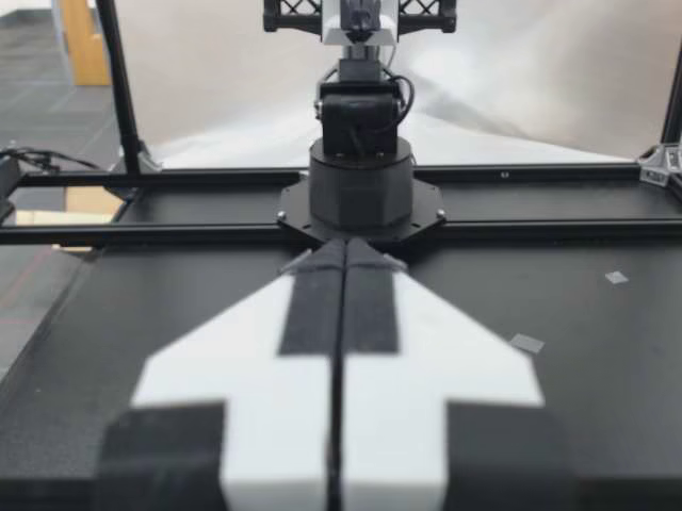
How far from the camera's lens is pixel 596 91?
3.458 feet

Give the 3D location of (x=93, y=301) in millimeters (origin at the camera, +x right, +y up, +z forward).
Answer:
(-259, -39, 718)

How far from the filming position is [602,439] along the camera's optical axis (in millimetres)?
520

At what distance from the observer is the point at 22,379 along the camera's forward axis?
605 mm

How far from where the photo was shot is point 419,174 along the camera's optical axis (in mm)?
981

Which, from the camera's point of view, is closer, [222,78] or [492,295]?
[492,295]

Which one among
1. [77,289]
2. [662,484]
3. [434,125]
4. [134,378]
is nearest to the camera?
[662,484]

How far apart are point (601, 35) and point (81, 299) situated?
2.702 feet

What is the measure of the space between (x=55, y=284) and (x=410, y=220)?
0.411 metres

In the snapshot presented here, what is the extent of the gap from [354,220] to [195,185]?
312 millimetres

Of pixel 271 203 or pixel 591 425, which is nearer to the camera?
pixel 591 425

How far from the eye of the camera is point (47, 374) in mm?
612

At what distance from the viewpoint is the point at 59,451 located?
52.4 cm

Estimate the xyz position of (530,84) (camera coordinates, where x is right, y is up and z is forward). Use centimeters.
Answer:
(30.7, 28.9, 108.2)

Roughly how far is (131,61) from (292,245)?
1.366 feet

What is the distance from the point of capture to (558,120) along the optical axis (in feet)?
3.588

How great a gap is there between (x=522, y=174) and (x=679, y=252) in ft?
0.869

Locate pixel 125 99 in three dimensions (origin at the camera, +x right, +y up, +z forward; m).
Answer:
(-0.293, 0.229, 0.935)

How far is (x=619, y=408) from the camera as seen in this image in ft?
1.802

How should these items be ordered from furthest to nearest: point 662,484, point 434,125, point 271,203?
1. point 434,125
2. point 271,203
3. point 662,484

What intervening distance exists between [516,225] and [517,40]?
39.6cm

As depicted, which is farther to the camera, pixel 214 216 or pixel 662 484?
pixel 214 216

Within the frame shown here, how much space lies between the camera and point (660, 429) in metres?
0.526
